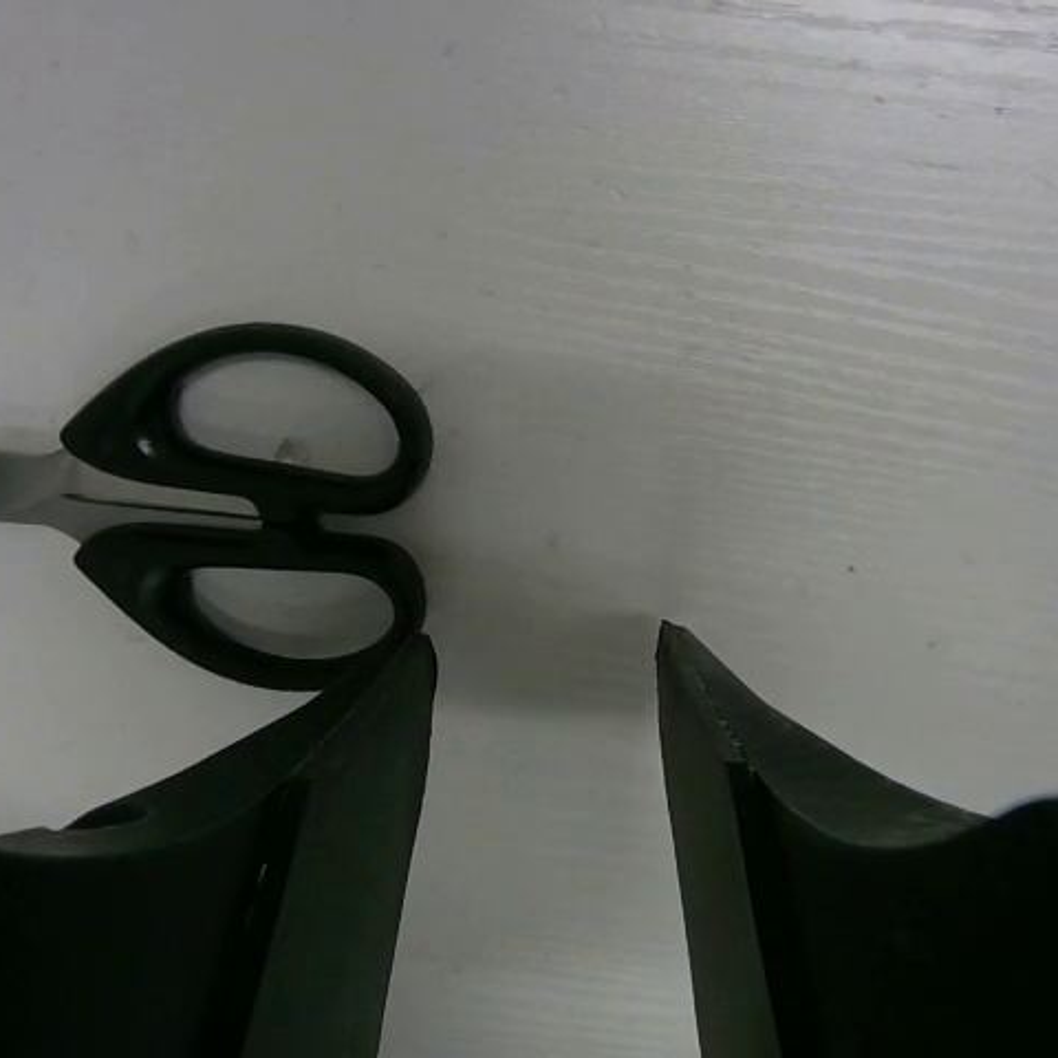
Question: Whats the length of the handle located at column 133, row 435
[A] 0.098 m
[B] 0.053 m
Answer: B

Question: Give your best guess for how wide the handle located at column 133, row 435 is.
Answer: 0.030 m.

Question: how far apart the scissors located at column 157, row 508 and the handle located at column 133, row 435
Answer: 0.013 m.

